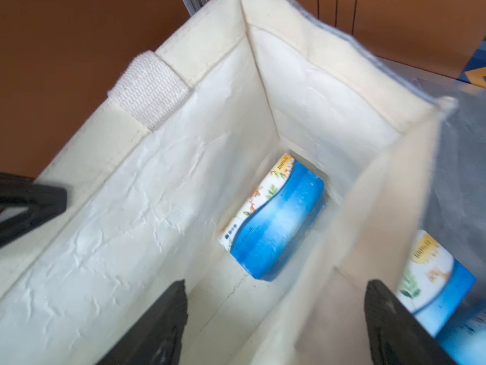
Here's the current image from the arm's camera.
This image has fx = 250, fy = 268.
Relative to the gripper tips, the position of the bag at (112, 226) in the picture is higher.
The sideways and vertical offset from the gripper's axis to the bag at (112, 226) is 5.0 inches to the left and 1.8 inches down.
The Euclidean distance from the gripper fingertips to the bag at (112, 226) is 6.2 inches.
